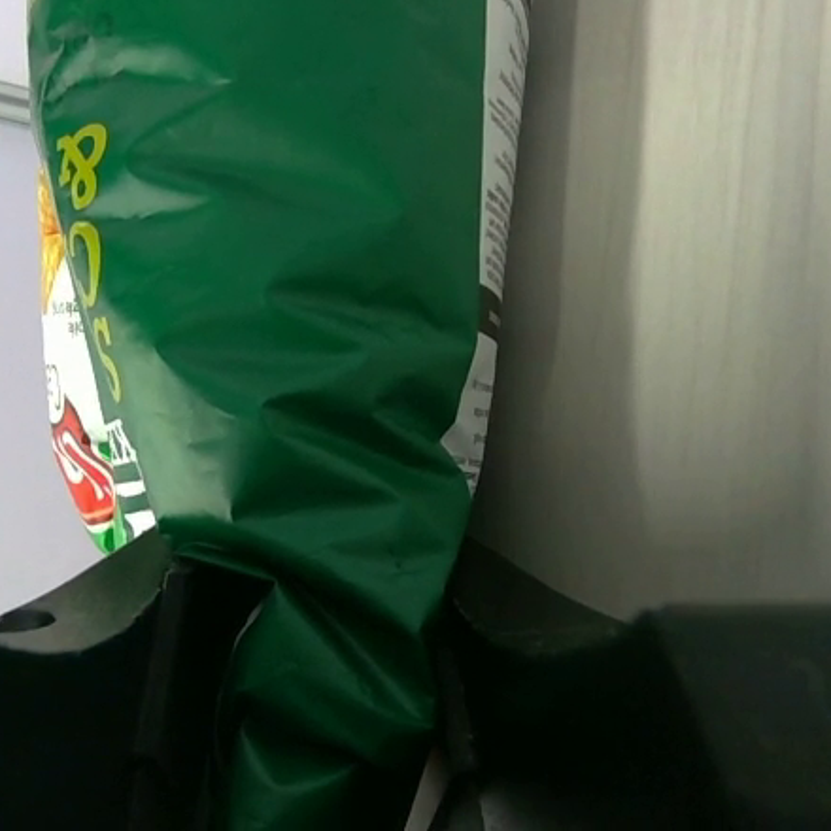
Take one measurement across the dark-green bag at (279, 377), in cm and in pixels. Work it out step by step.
True span: about 4.9 cm
Endpoints: (97, 377), (465, 377)
Span in the image = 465 - 97 = 368 px
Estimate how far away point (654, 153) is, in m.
0.100
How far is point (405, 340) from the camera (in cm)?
9.1
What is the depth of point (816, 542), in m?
0.075
